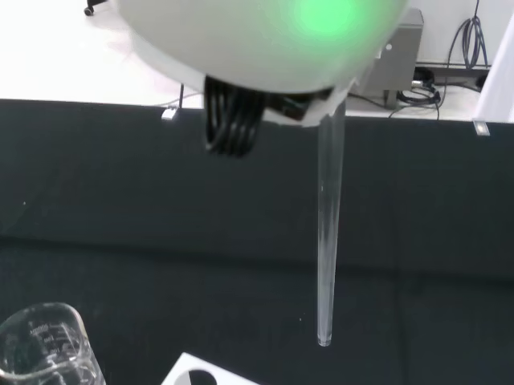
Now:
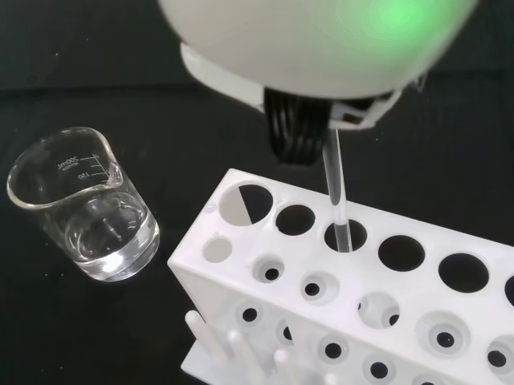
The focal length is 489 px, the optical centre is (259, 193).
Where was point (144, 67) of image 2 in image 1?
[107, 227]
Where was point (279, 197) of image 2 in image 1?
[222, 383]
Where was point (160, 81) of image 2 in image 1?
[119, 242]
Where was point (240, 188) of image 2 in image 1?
[190, 372]
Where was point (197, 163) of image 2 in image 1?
[146, 325]
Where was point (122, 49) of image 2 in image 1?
[88, 207]
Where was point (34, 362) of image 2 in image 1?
out of view
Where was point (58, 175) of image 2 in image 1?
[28, 339]
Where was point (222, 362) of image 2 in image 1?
out of view
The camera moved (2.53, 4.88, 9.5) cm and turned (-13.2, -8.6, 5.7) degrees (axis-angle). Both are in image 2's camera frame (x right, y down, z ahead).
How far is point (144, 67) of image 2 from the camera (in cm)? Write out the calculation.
In image 1: (107, 227)
Lens distortion: small
Without the rotation = (107, 227) rotated by (13.2, 8.6, -5.7) degrees = (182, 125)
Disparity in y = 125 − 67 = 58 px
Pixels from centre = 125 − 193 = -68 px
Depth = (focal length × move down − pixels from centre × move ahead) / disparity = (489 × 4.88 − (-68) × 9.5) / 58 = (2386.32 − (-646)) / 58 = 3032.32 / 58 = 52.3 cm
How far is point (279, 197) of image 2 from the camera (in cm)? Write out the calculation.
In image 1: (222, 383)
Lens distortion: small
Without the rotation = (222, 383) rotated by (13.2, 8.6, -5.7) degrees = (308, 261)
Disparity in y = 261 − 197 = 64 px
Pixels from centre = 261 − 193 = 68 px
Depth = (focal length × move down − pixels from centre × move ahead) / disparity = (489 × 4.88 − 68 × 9.5) / 64 = (2386.32 − 646) / 64 = 1740.32 / 64 = 27.2 cm
